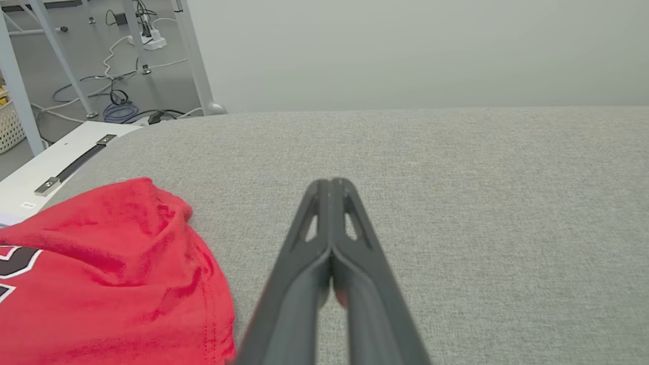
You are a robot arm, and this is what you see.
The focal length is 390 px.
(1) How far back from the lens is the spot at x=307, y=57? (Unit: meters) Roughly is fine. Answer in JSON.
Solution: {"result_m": 0.68}
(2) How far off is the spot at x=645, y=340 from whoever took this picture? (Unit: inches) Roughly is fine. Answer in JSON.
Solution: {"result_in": 9}
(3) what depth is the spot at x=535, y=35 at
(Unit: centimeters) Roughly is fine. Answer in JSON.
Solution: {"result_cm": 60}
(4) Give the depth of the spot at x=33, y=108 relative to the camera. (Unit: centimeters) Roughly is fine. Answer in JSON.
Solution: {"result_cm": 137}
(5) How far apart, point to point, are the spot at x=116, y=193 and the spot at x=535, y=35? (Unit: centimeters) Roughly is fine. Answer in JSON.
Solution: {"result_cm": 62}
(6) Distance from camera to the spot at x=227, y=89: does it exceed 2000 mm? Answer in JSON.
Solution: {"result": false}
